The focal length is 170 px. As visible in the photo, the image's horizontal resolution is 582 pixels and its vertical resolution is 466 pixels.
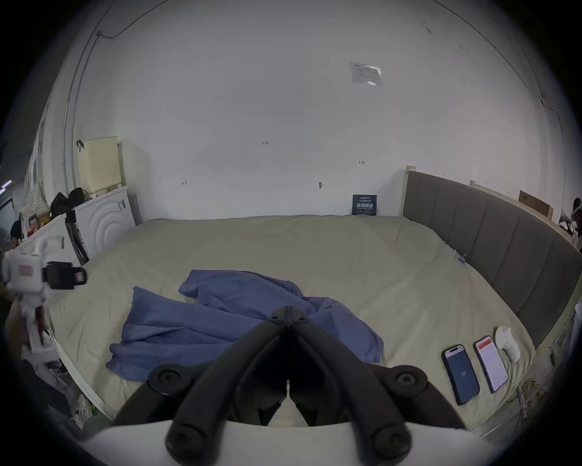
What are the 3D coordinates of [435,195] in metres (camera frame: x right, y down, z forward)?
(0.731, -0.193, 0.657)

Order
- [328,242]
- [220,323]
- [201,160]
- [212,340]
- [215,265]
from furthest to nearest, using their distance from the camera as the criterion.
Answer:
[201,160] → [328,242] → [215,265] → [220,323] → [212,340]

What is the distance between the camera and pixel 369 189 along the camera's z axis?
1.05 meters

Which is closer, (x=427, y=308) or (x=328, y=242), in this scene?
(x=427, y=308)

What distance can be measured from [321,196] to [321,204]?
53mm

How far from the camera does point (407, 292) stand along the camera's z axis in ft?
1.31

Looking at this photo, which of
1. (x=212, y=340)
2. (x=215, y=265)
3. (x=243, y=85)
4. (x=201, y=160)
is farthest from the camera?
(x=201, y=160)

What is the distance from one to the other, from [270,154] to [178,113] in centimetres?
78.6

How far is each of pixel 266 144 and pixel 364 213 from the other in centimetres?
78.5

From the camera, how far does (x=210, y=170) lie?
104.5 cm

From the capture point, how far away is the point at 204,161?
3.342ft

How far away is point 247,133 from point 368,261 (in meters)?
0.98

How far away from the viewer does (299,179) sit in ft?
3.46

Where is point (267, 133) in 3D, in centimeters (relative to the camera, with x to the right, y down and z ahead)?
(-14.5, -61.5, 94.0)

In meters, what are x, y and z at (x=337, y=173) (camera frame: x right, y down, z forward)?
(0.296, -0.381, 1.026)

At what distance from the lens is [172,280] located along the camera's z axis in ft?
1.59

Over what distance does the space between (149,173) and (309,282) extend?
1.48 meters

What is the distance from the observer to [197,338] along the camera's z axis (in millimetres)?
273

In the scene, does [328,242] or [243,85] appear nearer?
[328,242]

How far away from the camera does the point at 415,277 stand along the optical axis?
0.44 m

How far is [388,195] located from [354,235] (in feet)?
1.80

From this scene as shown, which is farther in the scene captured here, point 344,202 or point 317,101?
point 344,202

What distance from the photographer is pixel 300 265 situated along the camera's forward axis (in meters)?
0.57
